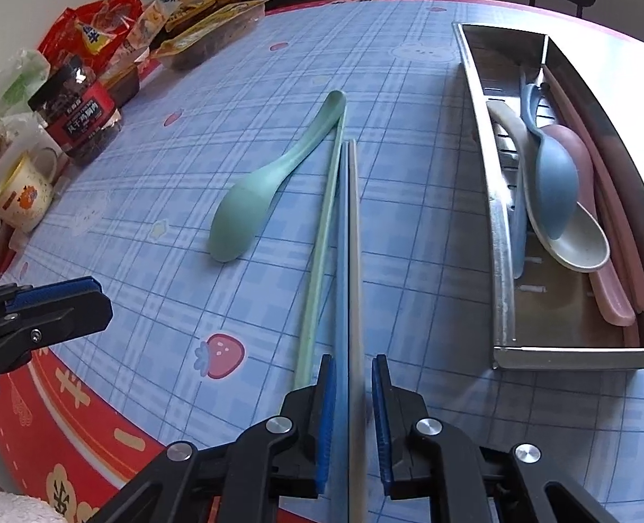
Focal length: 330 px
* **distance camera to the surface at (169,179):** 25.0 cm
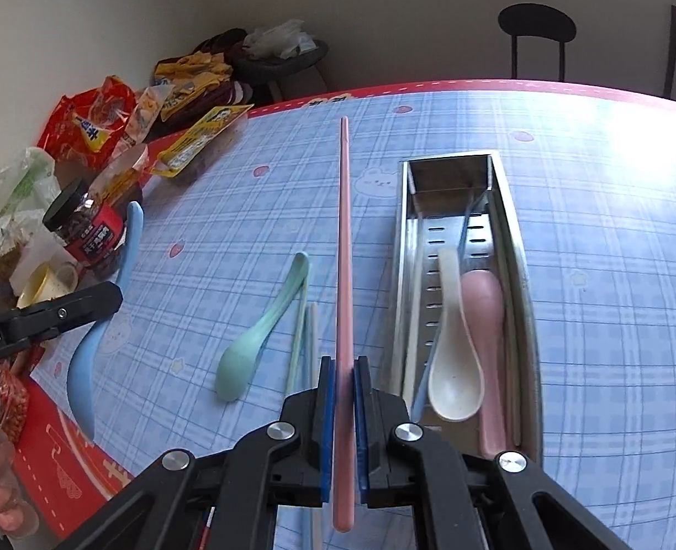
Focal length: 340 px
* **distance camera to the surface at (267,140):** 51.5 cm
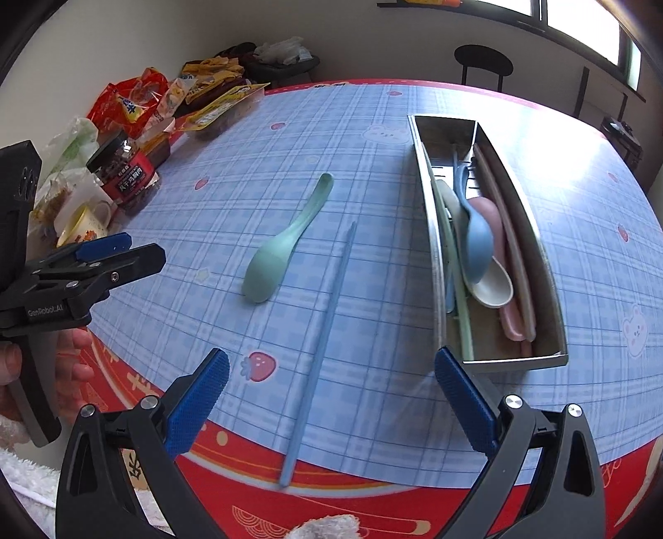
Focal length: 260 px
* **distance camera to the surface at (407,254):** 20.7 cm
